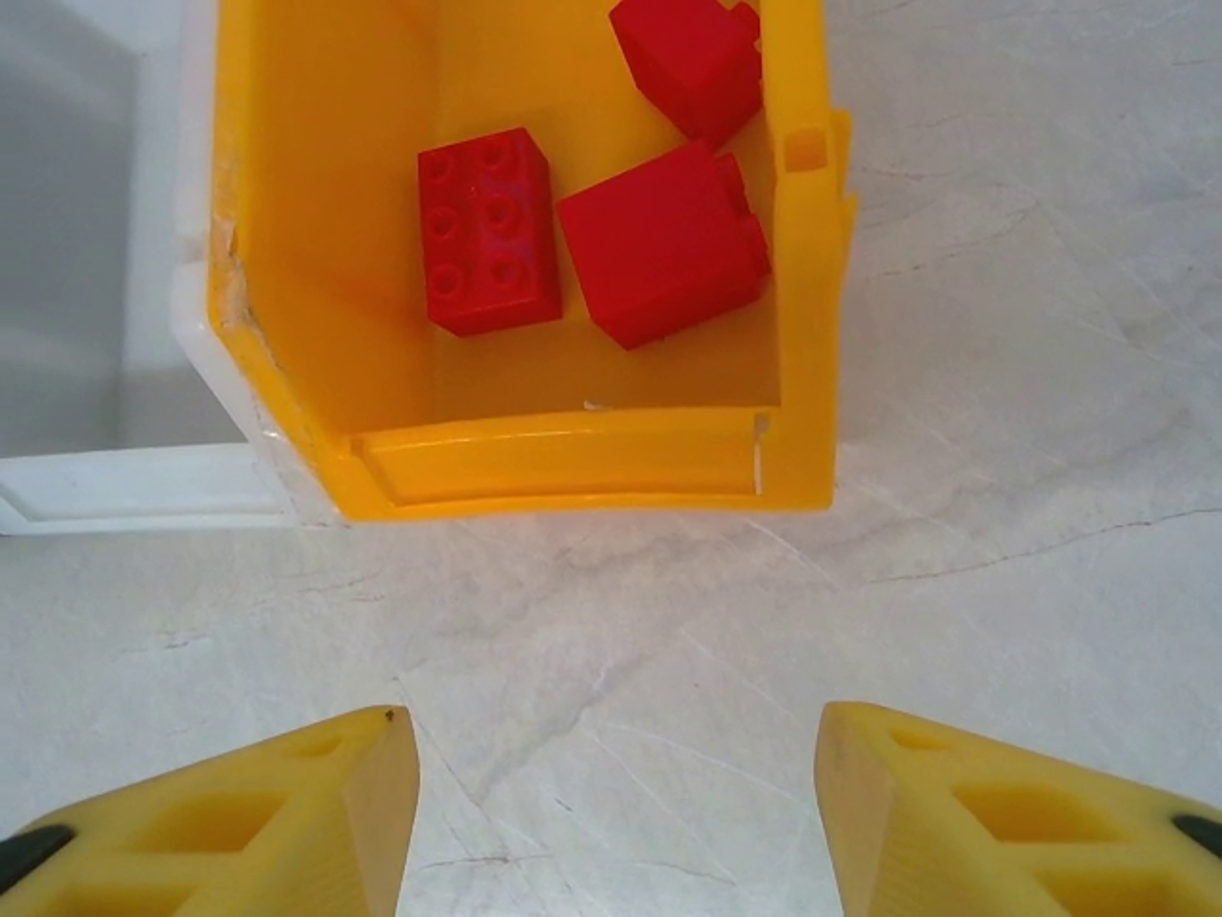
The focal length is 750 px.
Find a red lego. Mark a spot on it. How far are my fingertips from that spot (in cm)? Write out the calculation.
Where the fingertips would meet: at (614, 744), depth ≈ 9.3 cm
Red lego: at (485, 190), depth ≈ 19.8 cm
Forward = object depth − fingertip depth = 19.8 − 9.3 = 10.5 cm
Right of the fingertips ≈ -3.2 cm
Down from the fingertips ≈ -10.7 cm
Distance = √(forward² + right² + down²) = √(10.5² + (-3.2)² + (-10.7)²) = 15.3 cm
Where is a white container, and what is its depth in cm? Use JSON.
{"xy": [83, 186], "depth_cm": 24.1}
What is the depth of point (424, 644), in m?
0.216
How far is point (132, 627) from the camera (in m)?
0.246
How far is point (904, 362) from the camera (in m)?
0.187
